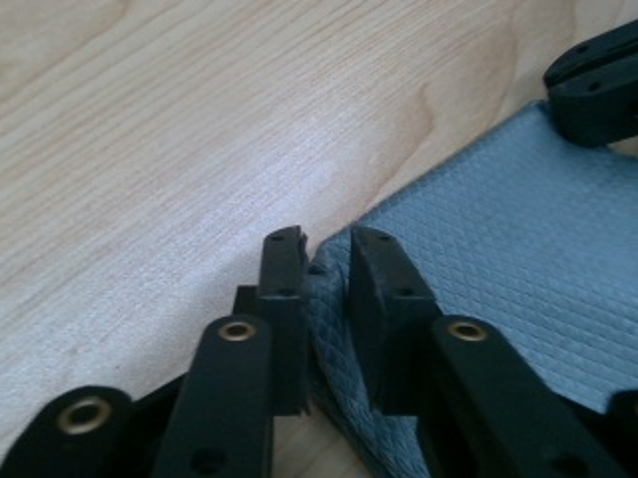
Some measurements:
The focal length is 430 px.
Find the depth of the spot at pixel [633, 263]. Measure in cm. 10.7 centimetres.
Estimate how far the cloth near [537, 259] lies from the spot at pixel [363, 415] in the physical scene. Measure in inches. 2.2 inches.
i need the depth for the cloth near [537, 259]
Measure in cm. 10.5 centimetres.
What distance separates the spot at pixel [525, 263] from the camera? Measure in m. 0.104 metres.
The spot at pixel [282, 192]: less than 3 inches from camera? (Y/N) N.
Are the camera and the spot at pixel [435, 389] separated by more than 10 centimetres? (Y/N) N.
